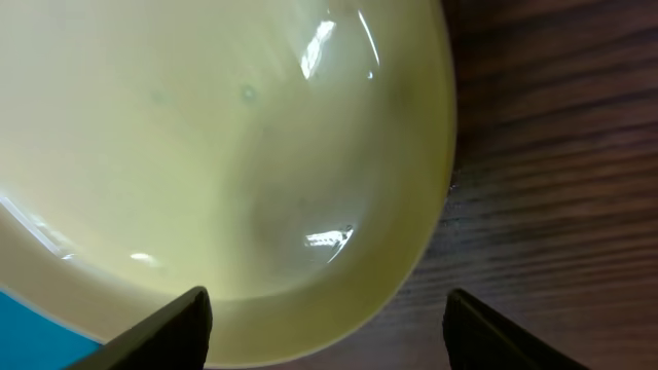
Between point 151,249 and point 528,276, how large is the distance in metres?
0.149

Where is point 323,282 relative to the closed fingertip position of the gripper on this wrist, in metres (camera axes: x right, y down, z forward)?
(-0.001, 0.004, 0.035)

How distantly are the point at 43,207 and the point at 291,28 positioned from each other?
0.124 metres

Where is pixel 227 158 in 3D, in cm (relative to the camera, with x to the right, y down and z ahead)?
(-3.4, -0.9, 11.4)

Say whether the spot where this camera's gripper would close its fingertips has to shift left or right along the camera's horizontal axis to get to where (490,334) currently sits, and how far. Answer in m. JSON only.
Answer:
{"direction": "right", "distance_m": 0.034}

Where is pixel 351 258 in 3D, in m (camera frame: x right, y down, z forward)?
(0.009, 0.028, 0.124)

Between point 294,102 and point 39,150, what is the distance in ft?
0.328

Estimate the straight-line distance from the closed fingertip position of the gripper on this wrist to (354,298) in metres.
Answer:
0.029

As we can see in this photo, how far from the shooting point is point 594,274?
11.8 cm

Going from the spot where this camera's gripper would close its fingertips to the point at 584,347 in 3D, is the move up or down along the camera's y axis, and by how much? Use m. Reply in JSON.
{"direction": "down", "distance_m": 0.032}

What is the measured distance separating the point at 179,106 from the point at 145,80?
0.042ft

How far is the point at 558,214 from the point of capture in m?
0.110

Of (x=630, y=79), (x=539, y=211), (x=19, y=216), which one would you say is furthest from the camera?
(x=19, y=216)

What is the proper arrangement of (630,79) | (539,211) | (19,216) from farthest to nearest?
(19,216) → (539,211) → (630,79)

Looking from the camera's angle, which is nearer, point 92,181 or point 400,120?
point 400,120

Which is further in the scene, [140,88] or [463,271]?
[463,271]

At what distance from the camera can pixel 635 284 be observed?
0.382 ft

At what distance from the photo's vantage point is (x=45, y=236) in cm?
13.9

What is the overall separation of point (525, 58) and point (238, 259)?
12.0 cm

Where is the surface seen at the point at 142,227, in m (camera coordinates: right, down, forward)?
(-0.074, 0.018, 0.134)

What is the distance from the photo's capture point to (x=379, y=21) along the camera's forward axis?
92 mm

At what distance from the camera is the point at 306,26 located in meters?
0.092

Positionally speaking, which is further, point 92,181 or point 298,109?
point 92,181

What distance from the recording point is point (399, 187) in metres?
0.109

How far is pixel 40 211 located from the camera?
0.134 m

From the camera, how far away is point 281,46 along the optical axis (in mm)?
94

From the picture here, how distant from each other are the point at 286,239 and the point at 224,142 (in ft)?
0.142
